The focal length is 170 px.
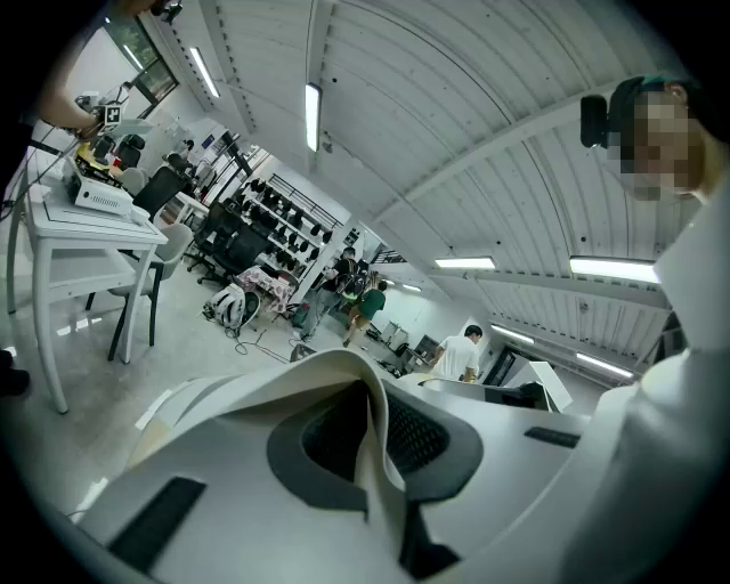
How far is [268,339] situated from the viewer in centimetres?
194.8

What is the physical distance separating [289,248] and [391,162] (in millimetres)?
2356

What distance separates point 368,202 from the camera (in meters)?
3.571

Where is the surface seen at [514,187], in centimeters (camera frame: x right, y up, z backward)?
(152.6, 112.2, -129.0)

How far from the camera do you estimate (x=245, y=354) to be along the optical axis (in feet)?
4.640

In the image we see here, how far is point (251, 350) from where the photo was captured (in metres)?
1.523

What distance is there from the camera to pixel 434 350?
4457 millimetres

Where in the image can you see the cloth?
[387,489]

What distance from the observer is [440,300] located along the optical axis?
5.412m

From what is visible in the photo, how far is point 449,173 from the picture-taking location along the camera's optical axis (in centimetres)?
156.7

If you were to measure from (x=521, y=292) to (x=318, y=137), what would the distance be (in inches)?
168.65

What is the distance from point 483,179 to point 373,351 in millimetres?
4462

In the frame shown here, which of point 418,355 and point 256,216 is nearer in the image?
point 256,216

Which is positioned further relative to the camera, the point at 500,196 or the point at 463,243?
the point at 463,243

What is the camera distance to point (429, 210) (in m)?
2.620

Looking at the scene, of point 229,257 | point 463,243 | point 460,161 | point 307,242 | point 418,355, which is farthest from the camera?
point 418,355

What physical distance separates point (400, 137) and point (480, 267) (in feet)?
6.848

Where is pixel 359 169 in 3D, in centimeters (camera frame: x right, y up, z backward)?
(-14.7, 224.3, -266.4)
